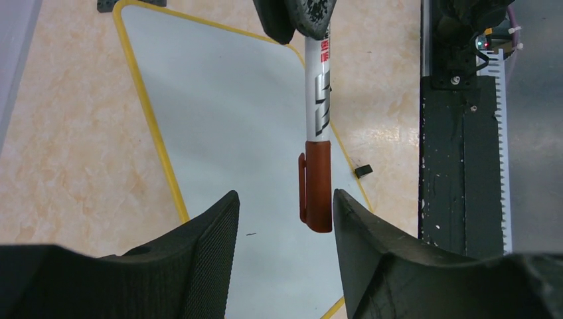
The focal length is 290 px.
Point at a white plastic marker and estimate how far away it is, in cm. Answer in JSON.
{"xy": [315, 174], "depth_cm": 12.3}
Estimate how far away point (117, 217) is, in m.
0.459
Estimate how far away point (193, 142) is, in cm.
25.1
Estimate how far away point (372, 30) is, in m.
0.495
